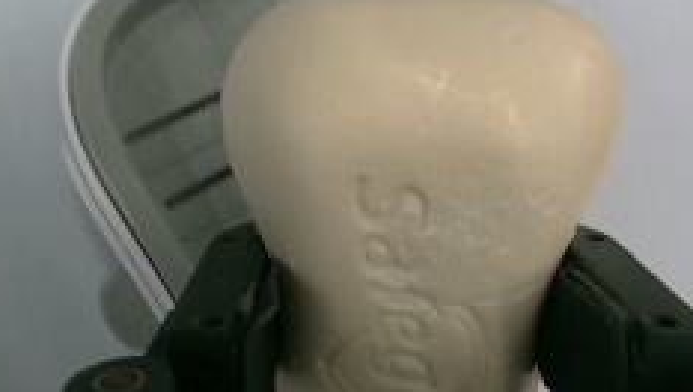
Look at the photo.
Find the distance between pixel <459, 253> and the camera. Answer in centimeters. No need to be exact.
8cm
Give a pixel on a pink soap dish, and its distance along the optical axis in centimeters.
I can't tell, because I don't see any pink soap dish.
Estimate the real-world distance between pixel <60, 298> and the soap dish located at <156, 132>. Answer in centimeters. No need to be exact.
6cm
